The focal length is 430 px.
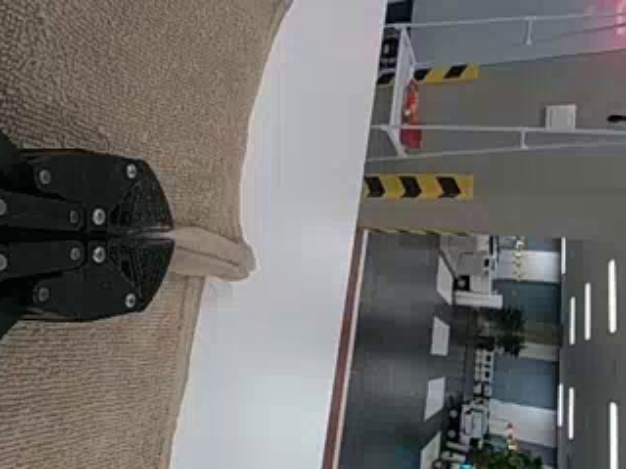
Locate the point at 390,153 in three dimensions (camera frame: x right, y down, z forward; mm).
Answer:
(401, -422, 2199)

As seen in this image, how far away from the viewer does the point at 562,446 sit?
37.166 ft

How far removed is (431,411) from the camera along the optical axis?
6.479 meters

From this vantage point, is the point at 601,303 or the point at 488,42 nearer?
the point at 488,42

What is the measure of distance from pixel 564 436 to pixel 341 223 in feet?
45.162

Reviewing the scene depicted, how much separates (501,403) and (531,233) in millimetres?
13312

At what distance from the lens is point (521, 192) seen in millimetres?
1966

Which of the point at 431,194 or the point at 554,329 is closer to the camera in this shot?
the point at 431,194

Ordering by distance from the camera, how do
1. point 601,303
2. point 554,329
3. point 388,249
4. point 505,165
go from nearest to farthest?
1. point 505,165
2. point 388,249
3. point 601,303
4. point 554,329

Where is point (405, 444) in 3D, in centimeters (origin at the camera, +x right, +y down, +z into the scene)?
(108.6, 245.6, 494.1)

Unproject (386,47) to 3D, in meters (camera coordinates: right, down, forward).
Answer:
(0.420, -1.071, 2.416)

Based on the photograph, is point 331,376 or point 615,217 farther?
point 615,217

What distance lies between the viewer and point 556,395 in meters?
13.079

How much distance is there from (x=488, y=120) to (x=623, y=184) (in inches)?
25.57

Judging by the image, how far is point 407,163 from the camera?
2.146m

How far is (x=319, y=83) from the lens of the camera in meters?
0.424

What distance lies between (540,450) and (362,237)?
44.167 feet

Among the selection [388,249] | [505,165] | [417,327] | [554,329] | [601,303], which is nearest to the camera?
[505,165]

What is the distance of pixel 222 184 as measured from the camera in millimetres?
286

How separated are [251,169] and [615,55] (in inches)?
89.46

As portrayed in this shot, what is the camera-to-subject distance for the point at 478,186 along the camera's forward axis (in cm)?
202.7

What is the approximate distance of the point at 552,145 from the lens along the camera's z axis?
1.758 metres

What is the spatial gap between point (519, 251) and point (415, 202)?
12.808m
